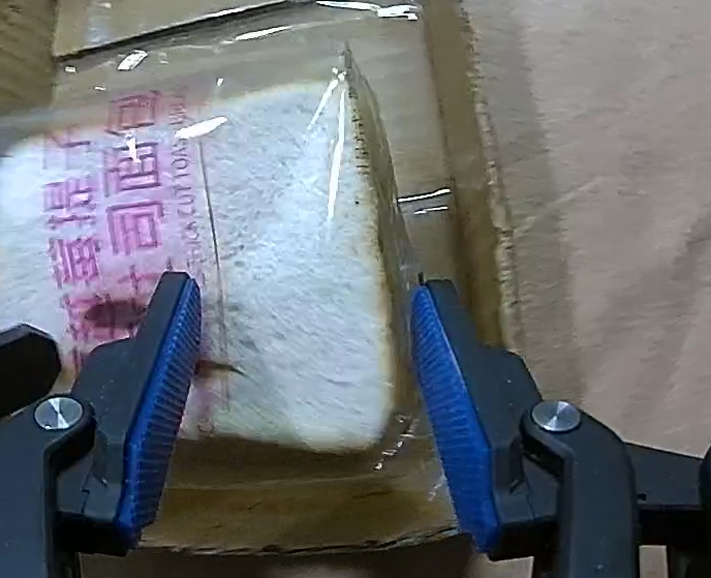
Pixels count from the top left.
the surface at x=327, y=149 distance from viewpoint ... 4.7 in
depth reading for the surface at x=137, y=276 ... 5.0 in
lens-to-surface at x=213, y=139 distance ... 4.8 in
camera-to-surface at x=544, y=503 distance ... 3.0 in
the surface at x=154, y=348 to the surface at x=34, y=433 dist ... 1.0 in
